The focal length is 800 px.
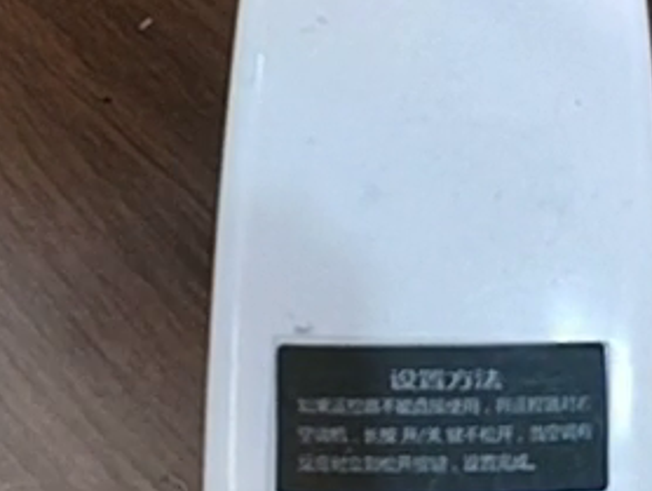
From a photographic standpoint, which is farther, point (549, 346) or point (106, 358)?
point (106, 358)

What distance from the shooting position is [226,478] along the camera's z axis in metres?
0.09

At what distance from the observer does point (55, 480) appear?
0.339 feet

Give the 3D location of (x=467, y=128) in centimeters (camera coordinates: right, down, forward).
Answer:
(1.6, -1.4, 9.1)

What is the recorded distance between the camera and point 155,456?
0.339ft

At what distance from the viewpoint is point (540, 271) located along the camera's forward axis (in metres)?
0.09

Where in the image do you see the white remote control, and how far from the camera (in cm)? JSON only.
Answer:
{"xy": [439, 264], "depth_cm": 8.8}

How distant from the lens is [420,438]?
84mm

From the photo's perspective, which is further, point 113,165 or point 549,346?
point 113,165

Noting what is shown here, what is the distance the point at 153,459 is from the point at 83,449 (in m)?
0.01

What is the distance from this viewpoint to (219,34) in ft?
0.37

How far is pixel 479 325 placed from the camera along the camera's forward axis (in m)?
0.09

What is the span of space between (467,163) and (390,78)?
0.01 metres

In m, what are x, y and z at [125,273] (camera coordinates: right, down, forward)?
(-0.028, 0.004, 0.108)

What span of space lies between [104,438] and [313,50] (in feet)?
0.19

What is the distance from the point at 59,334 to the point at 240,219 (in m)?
0.04

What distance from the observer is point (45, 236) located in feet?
0.36
